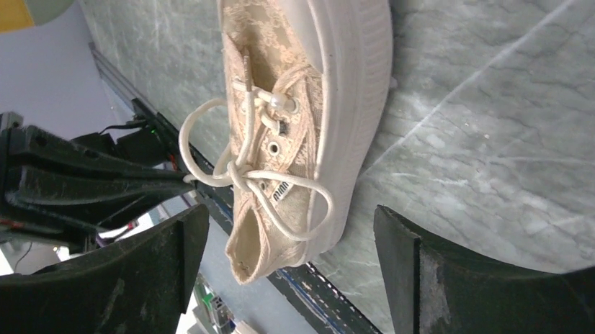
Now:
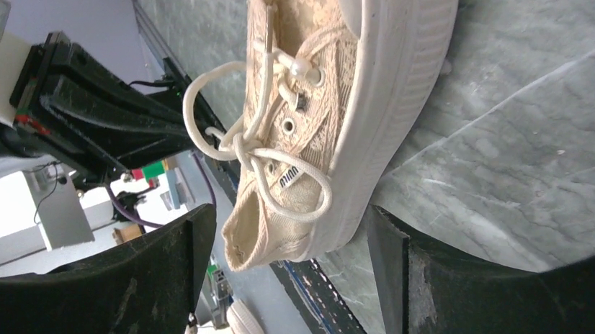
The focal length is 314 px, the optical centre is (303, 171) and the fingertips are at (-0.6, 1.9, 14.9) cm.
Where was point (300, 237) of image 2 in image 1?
[298, 242]
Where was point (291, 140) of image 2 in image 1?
[278, 159]
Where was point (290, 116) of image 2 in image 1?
[274, 140]
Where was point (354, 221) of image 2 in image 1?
[341, 220]
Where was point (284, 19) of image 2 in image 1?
[254, 60]
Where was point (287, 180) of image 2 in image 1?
[280, 194]
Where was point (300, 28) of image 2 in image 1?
[270, 66]
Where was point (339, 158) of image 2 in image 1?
[321, 168]
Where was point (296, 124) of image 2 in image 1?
[280, 146]
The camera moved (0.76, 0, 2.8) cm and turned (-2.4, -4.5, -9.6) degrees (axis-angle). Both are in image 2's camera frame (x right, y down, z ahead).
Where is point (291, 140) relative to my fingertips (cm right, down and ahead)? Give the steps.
Match in image 1: (278, 159)
Lens distortion: small
Corrected for the turn = (278, 159) rotated by (2.4, 4.5, 9.6) degrees = (306, 144)
Shift in x = 306 - 291 = 15 px
Pixels from centre = 306 - 303 = 3 px
Depth = (focal length * move right - pixels from centre * move ahead) / shift = (314 * 0.76 - 3 * 2.8) / 15 = (238.64 - 8.4) / 15 = 230.24 / 15 = 15.3 cm
Right of the camera = (x - centre x) * depth / focal length = (291 - 303) * 15.3 / 314 = -0.6 cm
Down from the camera = (y - centre y) * depth / focal length = (140 - 171) * 15.3 / 314 = -1.5 cm
Offset = (right, down, depth) - fingertips = (-0.6, -1.5, 15.3) - (-0.6, 1.9, 14.9) = (0.0, -3.4, 0.4) cm
Would the fingertips close on that exact spot? no
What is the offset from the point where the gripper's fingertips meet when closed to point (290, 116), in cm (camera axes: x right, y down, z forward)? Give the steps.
Match in image 1: (274, 140)
Lens distortion: small
Corrected for the turn = (274, 140) rotated by (2.4, 4.5, 9.6) degrees = (305, 124)
Shift in x = 305 - 290 = 15 px
Pixels from centre = 305 - 303 = 2 px
Depth = (focal length * move right - pixels from centre * move ahead) / shift = (314 * 0.76 - 2 * 2.8) / 15 = (238.64 - 5.6) / 15 = 233.04 / 15 = 15.5 cm
Right of the camera = (x - centre x) * depth / focal length = (290 - 303) * 15.5 / 314 = -0.6 cm
Down from the camera = (y - centre y) * depth / focal length = (116 - 171) * 15.5 / 314 = -2.7 cm
Offset = (right, down, depth) - fingertips = (-0.6, -2.7, 15.5) - (-0.6, 1.9, 14.9) = (0.0, -4.6, 0.6) cm
Would the fingertips close on that exact spot? no
